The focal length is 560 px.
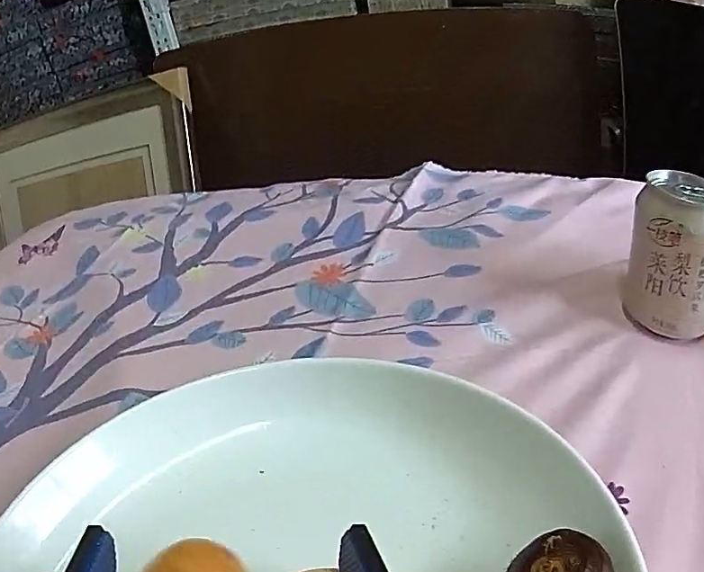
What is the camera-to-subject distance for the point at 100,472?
0.221 m

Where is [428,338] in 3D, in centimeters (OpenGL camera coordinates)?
(4.6, -3.0, -32.6)

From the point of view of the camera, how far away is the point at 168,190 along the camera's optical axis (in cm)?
113.6

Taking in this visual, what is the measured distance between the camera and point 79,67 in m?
1.203

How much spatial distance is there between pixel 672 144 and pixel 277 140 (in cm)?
77.9

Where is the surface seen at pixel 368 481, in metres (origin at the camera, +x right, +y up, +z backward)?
(0.009, -0.083, -0.228)

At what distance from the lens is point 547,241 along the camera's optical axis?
16.31 inches

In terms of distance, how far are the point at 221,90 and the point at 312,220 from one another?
29.87 inches

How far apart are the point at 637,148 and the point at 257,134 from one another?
2.464 feet

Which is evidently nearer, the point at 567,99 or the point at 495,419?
the point at 495,419

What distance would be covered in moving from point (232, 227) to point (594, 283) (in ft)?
1.004

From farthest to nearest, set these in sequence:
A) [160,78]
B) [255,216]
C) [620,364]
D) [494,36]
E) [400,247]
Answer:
[160,78] > [494,36] > [255,216] > [400,247] > [620,364]

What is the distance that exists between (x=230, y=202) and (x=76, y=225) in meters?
0.187

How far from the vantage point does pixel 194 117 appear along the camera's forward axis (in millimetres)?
1126

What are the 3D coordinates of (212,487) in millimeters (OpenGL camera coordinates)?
(-61, -89, -230)

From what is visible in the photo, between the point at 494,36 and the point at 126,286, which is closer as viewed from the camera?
the point at 126,286

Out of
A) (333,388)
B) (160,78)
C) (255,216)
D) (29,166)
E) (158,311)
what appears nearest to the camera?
(333,388)

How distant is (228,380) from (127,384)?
9.7 cm

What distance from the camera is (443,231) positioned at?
1.441 feet

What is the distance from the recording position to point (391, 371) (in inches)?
9.86

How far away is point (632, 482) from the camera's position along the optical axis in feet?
0.729

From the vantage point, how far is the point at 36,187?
118.8 cm

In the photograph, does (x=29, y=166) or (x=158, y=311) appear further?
(x=29, y=166)
